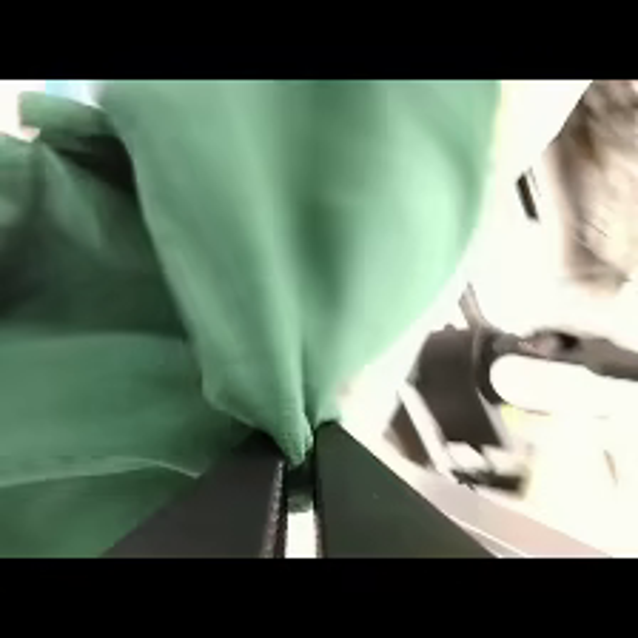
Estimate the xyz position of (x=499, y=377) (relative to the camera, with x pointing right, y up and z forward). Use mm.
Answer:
(199, -47, 674)

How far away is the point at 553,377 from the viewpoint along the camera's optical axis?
64.2 centimetres

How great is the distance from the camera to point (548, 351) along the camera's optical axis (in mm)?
661

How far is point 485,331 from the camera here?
0.701 meters

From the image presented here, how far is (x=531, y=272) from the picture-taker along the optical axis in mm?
1035

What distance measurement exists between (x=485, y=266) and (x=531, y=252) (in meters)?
0.171

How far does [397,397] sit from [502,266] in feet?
1.133

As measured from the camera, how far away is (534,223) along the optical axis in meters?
1.059

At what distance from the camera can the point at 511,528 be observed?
1.603ft

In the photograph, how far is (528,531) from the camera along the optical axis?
0.482 meters

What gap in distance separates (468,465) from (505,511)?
0.917ft

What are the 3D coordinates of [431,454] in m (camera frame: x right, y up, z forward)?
(0.148, -0.137, 0.754)

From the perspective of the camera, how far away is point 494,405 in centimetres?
70.9

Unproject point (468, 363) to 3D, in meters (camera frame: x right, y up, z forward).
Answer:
(0.172, -0.033, 0.687)

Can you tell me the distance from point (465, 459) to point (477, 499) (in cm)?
25.8

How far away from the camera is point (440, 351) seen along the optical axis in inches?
28.17
